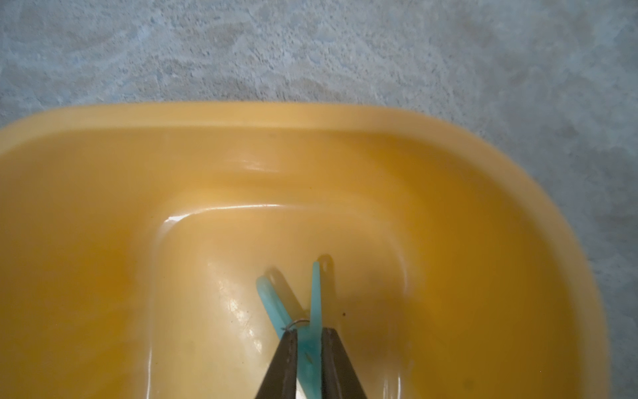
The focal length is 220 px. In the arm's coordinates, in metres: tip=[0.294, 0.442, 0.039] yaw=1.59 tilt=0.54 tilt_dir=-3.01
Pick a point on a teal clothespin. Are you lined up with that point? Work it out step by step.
Teal clothespin: at (315, 294)
Spot straight below the gripper: (312, 328)
Error right in the image ~ 0.001 m
Error up in the image ~ 0.015 m
Image right, in the arm's axes = (cos(yaw), sin(yaw)) = (cos(1.59), sin(1.59)) = (-0.019, 1.000)
Image up, in the arm's axes = (-sin(yaw), cos(yaw)) = (-1.000, -0.019)
Move = error right * image right + error up * image up = 0.001 * (-0.019, 1.000) + 0.015 * (-1.000, -0.019) = (-0.015, 0.001) m
Target = tip + move = (0.294, 0.442) + (-0.015, 0.001) = (0.279, 0.443) m
Distance to move = sqrt((-0.015)**2 + 0.001**2) = 0.015 m
Lined up (within 0.02 m)? 0.015 < 0.02, so yes
